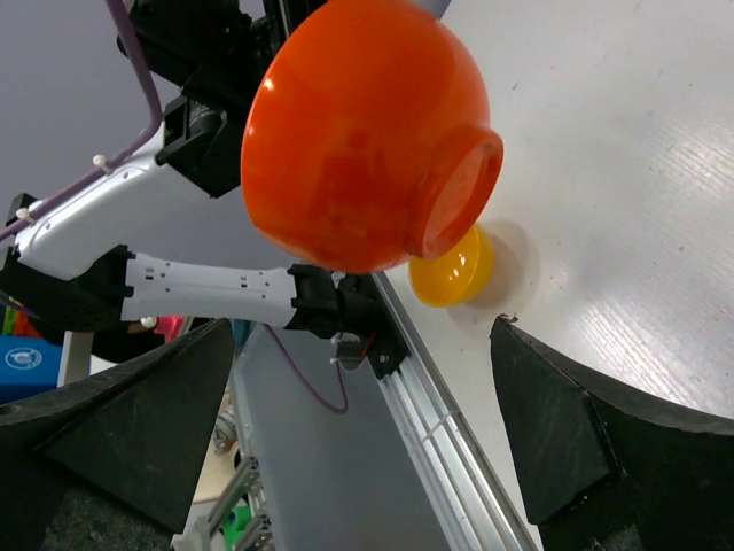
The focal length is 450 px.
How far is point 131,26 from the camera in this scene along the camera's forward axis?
259 mm

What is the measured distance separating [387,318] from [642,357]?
1.120 feet

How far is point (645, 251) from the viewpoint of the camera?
1.269ft

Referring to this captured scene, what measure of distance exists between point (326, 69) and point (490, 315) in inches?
16.33

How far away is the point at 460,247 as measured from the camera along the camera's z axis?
1.761 feet

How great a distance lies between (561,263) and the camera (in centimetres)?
45.0

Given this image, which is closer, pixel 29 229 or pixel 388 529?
pixel 29 229

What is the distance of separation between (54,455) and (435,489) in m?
0.532

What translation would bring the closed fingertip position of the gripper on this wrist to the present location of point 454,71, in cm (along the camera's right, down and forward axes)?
(3.2, -8.7, 0.2)

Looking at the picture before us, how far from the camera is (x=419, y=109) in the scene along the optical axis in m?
0.143

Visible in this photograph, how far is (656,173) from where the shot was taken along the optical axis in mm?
389

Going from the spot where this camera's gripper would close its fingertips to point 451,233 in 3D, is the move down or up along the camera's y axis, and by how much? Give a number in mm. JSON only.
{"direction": "up", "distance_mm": 34}

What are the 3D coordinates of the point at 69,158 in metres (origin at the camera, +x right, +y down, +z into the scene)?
(-0.469, -0.175, 0.681)

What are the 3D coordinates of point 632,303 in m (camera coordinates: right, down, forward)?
(0.223, 0.026, 0.389)

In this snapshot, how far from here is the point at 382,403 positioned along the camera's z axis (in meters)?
0.638

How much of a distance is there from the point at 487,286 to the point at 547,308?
0.270 ft

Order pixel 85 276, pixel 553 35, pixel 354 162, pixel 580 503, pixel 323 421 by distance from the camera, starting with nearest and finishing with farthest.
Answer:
pixel 580 503 → pixel 354 162 → pixel 85 276 → pixel 553 35 → pixel 323 421

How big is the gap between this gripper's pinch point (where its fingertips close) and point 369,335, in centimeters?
51.8

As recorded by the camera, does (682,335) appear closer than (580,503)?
No

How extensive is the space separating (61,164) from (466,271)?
2.064 ft

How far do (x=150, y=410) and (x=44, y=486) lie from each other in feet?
0.099

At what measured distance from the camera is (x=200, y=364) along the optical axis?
12.2 centimetres

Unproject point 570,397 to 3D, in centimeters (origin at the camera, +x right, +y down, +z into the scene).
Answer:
(3.8, 2.4, 8.8)

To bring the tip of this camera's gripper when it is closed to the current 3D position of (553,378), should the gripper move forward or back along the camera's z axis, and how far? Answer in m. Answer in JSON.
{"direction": "back", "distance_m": 0.053}

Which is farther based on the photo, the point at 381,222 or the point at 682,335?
the point at 682,335

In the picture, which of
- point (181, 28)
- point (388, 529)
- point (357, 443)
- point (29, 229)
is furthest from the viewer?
point (357, 443)

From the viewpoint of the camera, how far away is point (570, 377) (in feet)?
0.312
